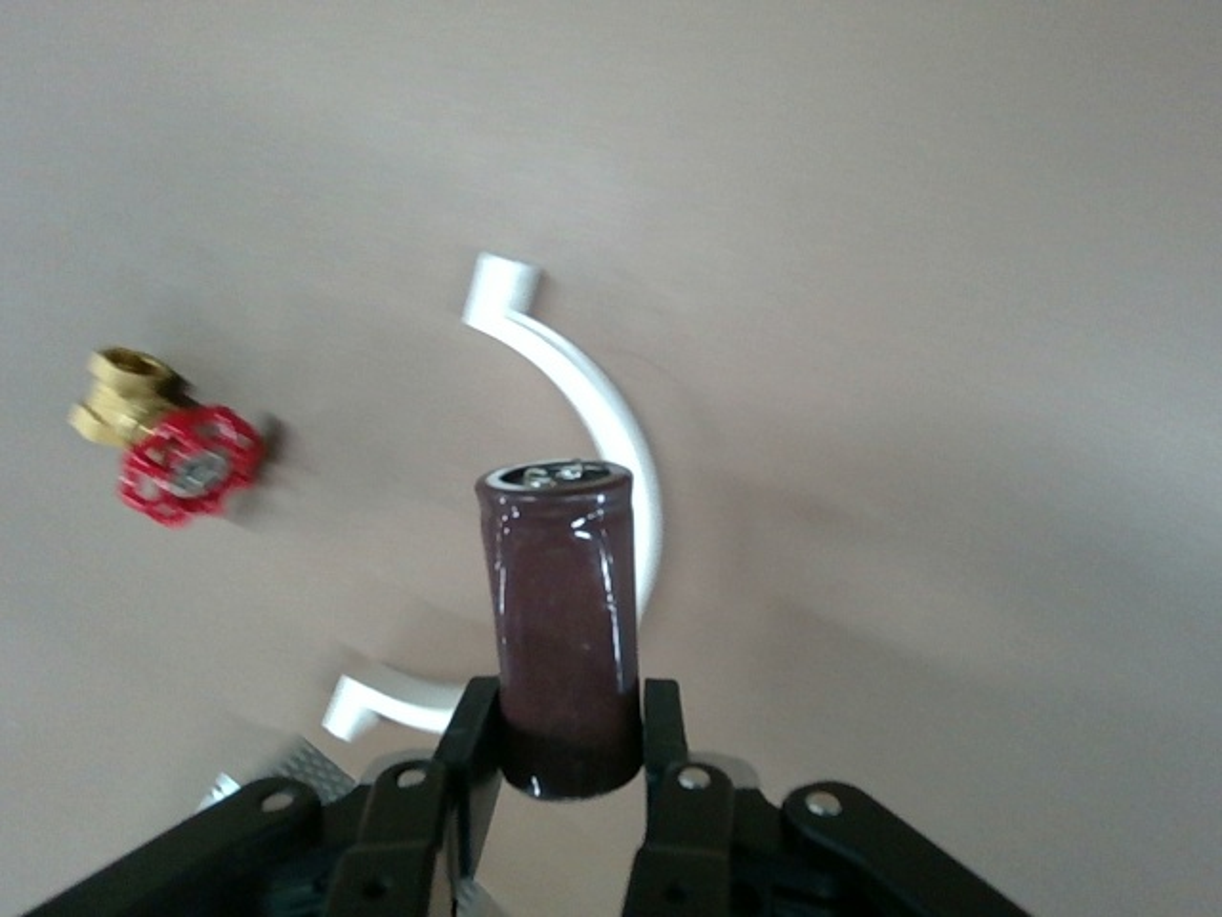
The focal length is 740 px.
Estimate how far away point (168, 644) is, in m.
0.333
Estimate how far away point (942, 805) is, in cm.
27.4
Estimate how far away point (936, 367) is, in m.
0.248
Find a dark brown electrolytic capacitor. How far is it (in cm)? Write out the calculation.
Position in the image: (558, 516)
Edges: (552, 463), (566, 797)
Size in the image = √((566 - 552)² + (797 - 463)²) = 334 px
True size ≈ 6.4 cm
Distance = focal length × true size / size in the image = 740 × 6.4 / 334 = 14.2 cm
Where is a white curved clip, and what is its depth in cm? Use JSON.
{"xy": [367, 696], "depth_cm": 28.8}
